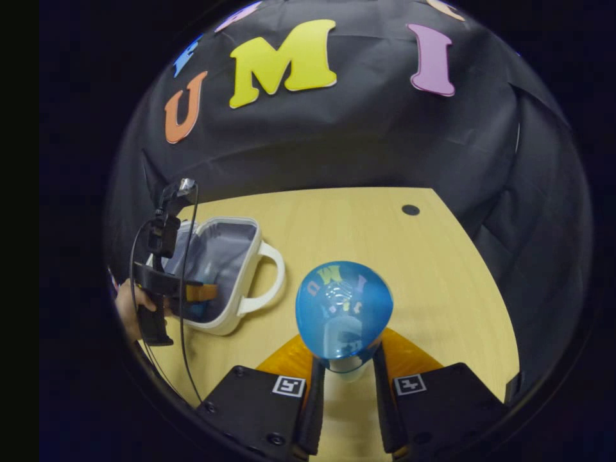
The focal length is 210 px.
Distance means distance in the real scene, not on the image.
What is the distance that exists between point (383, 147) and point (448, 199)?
0.36 metres

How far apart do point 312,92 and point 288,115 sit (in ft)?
0.35

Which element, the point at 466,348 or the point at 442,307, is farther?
the point at 442,307

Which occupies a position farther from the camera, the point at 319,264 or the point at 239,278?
the point at 319,264

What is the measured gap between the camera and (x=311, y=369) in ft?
0.28

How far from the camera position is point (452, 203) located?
63.0 centimetres

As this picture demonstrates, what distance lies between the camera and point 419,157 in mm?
531

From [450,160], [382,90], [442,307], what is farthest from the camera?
[450,160]

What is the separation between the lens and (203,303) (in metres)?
0.37

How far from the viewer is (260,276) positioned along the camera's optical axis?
16.36 inches

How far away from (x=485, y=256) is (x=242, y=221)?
1071 millimetres

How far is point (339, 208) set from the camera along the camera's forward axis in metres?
0.57

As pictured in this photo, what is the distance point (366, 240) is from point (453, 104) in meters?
0.56

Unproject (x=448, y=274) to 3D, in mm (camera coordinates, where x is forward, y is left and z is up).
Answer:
(331, -285, -105)

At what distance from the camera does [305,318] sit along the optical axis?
0.08m

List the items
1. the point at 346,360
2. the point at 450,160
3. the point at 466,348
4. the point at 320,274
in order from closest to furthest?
the point at 346,360 < the point at 320,274 < the point at 466,348 < the point at 450,160

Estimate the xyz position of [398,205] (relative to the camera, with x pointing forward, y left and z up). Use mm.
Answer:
(536, -262, 86)

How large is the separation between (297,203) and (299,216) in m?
0.08

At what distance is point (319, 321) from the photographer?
7.4 cm

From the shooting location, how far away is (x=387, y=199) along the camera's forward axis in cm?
57.0

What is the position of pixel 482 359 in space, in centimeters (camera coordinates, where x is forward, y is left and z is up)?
(17.2, -28.4, -26.1)

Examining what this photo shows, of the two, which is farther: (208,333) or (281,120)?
(281,120)

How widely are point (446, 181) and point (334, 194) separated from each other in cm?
41.4
